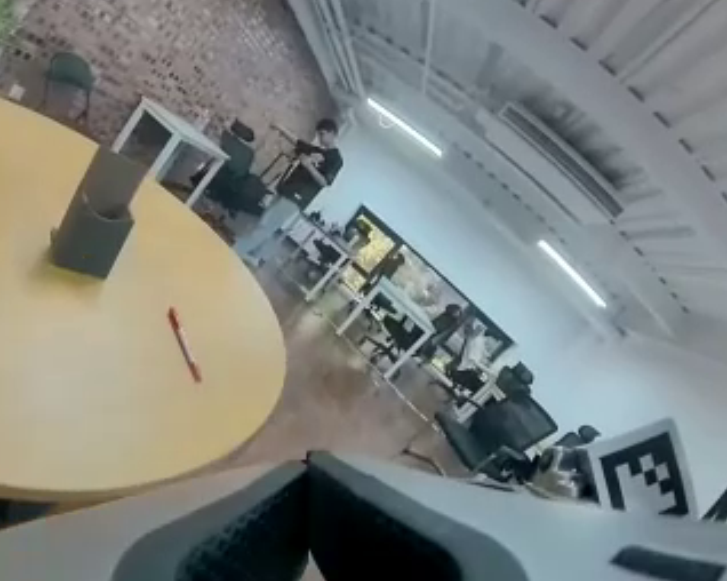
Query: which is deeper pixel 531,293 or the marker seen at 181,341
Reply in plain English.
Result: Pixel 531,293 sits farther back.
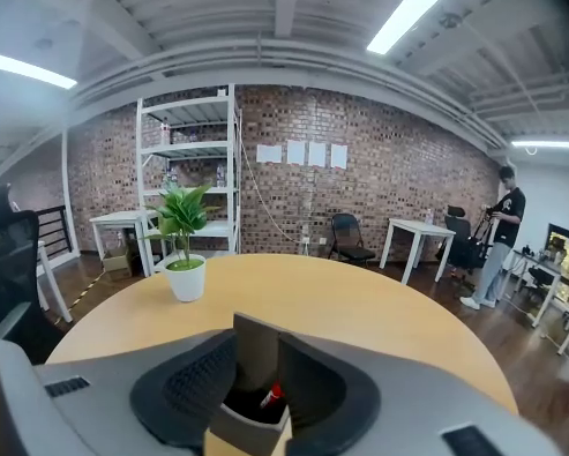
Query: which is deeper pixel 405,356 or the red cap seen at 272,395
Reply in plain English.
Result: Pixel 405,356 sits farther back.
